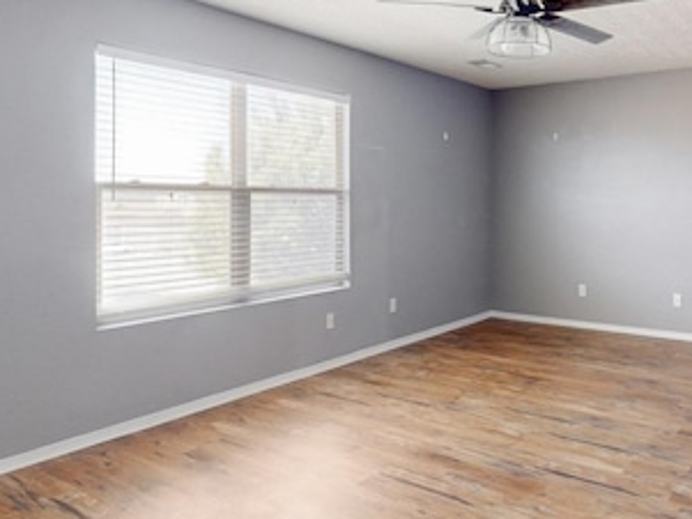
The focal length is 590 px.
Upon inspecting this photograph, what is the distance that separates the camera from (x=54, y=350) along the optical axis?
3.56 meters

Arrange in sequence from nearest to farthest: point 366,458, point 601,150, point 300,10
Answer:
point 366,458, point 300,10, point 601,150

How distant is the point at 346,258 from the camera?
16.5ft

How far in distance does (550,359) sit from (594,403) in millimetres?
1099

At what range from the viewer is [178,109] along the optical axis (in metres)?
3.97

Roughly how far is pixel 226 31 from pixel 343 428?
2648 millimetres

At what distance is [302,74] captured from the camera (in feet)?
14.9

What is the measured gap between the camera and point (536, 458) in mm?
2989

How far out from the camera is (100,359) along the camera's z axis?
3728 mm

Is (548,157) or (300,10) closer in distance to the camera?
(300,10)

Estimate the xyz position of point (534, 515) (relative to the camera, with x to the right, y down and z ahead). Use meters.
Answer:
(0.81, 1.07, 2.46)

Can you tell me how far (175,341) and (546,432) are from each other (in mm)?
2305

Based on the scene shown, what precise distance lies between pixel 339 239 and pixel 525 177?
2.37m

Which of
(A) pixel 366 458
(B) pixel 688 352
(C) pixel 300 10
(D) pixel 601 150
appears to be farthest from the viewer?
(D) pixel 601 150

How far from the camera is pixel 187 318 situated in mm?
4071

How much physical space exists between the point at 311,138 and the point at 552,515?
3.27m

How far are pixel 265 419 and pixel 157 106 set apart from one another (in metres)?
2.01

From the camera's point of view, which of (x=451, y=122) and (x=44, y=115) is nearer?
(x=44, y=115)

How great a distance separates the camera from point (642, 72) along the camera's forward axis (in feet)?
16.5

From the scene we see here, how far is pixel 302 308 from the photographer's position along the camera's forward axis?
4.71 metres

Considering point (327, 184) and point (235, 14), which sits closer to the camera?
point (235, 14)

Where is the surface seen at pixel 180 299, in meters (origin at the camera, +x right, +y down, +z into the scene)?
(-0.95, 0.22, 4.07)

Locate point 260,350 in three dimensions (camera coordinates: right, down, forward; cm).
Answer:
(-52, 61, 447)
